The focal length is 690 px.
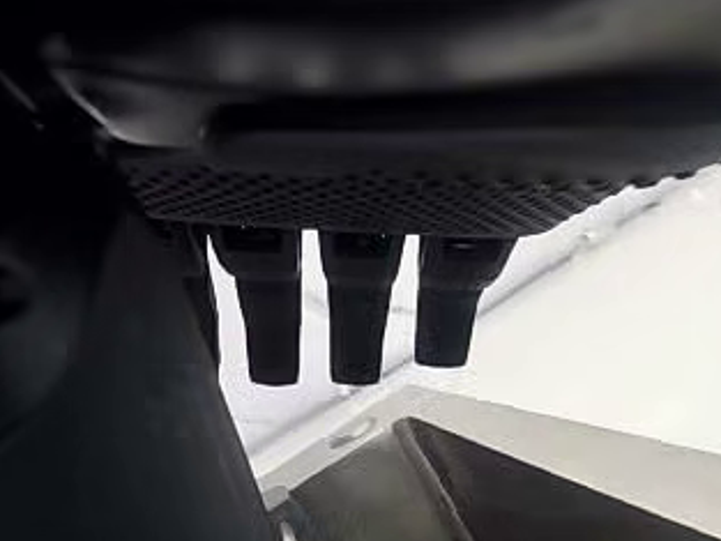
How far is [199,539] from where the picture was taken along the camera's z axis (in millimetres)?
60

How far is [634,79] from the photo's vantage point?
0.056m

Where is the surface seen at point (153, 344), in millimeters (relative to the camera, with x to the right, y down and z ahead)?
(-17, 6, 57)

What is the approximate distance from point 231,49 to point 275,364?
0.127 m

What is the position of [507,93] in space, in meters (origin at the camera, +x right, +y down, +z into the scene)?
(0.011, -0.013, 0.055)

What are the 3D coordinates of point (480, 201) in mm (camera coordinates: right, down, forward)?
(13, -7, 79)

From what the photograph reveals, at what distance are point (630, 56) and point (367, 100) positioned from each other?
0.020 metres

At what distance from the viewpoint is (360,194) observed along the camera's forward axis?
7.6 cm

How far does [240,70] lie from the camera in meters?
0.053

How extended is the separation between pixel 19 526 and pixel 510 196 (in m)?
0.055

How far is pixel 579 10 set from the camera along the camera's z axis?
1.99 inches

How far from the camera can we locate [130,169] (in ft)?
0.208

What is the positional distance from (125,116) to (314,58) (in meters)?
0.015

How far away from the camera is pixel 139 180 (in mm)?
67

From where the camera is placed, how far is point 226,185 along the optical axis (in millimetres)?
71

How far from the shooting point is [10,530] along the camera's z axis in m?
0.048
